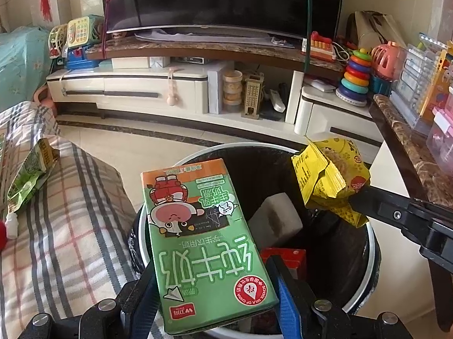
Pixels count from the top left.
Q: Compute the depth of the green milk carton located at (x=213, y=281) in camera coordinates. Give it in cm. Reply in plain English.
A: The green milk carton located at (x=213, y=281) lies at roughly 9.3cm from the camera.
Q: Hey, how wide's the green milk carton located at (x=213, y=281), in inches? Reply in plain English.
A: Width-wise, the green milk carton located at (x=213, y=281) comes in at 1.7in.
